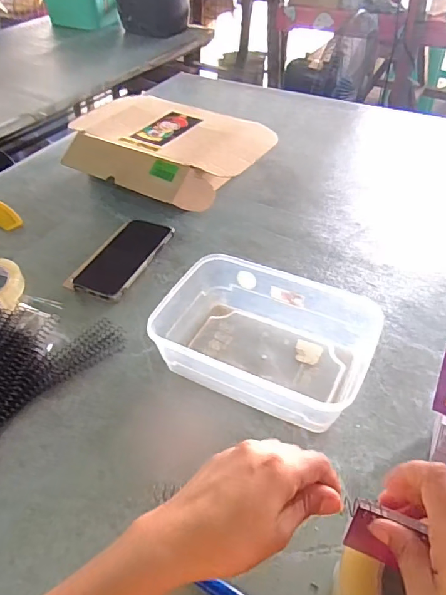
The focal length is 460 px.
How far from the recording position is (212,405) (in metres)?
0.508

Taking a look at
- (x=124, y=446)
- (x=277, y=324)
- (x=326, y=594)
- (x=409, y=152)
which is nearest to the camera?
(x=326, y=594)

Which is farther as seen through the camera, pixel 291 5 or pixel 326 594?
pixel 291 5

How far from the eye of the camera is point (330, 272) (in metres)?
0.669

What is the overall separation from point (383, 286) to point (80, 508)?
468 millimetres

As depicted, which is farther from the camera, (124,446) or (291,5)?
(291,5)

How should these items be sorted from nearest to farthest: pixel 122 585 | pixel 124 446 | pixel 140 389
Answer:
pixel 122 585
pixel 124 446
pixel 140 389

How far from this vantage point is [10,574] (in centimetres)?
39.6

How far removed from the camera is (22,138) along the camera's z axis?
159.3 cm

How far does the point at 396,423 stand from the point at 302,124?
2.506ft

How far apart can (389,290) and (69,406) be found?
43.9 cm

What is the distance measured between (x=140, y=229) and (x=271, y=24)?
1.837m

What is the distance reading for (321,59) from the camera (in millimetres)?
1544

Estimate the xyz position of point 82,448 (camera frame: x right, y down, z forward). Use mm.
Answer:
(-145, 155, 472)

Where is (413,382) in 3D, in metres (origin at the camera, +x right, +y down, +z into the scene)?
(0.213, 0.096, 0.515)

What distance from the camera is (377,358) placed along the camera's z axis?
1.797 feet

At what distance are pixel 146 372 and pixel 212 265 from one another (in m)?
0.157

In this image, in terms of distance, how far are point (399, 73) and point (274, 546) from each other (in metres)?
2.018

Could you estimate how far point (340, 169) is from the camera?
89.7cm

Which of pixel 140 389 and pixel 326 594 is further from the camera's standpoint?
pixel 140 389

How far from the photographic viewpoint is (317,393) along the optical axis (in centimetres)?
50.5

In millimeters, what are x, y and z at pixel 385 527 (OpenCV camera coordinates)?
(102, 144, 287)

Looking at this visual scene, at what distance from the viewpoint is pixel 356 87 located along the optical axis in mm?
1556
